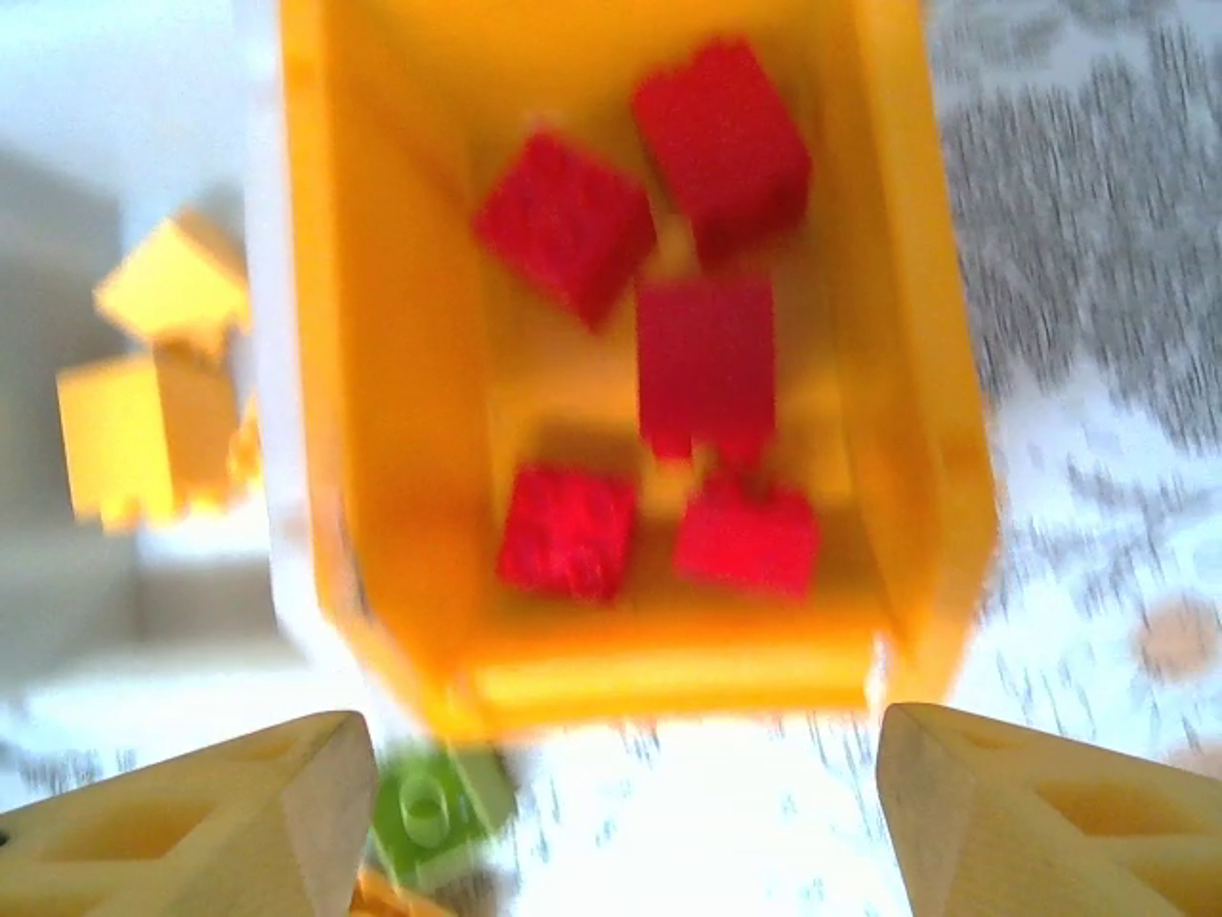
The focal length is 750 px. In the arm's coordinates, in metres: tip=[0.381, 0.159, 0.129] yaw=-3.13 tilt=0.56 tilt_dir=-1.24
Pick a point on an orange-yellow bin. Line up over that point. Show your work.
Orange-yellow bin: pixel (650, 667)
Going straight down, the gripper lands at: (684, 649)
Offset right in the image ≈ -0.007 m
Offset up in the image ≈ -0.004 m
Image right, in the arm's axes = (cos(yaw), sin(yaw)) = (cos(-3.13), sin(-3.13)) = (-1.000, -0.012)
Image up, in the arm's axes = (-sin(yaw), cos(yaw)) = (0.012, -1.000)
Move = offset right · image right + offset up · image up = -0.007 · (-1.000, -0.012) + (-0.004) · (0.012, -1.000) = (0.007, 0.004) m
Target = tip + move = (0.381, 0.159) + (0.007, 0.004) = (0.388, 0.163) m
Length of the move = √(0.007² + 0.004²) = 0.008 m
Lined up before the move (within 0.02 m)? 0.008 < 0.02, so yes
